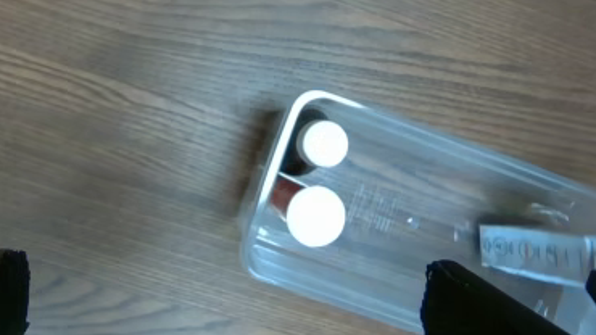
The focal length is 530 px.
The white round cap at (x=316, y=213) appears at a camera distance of 30 centimetres.
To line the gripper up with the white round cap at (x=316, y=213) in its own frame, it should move 5 centimetres right and 12 centimetres down.
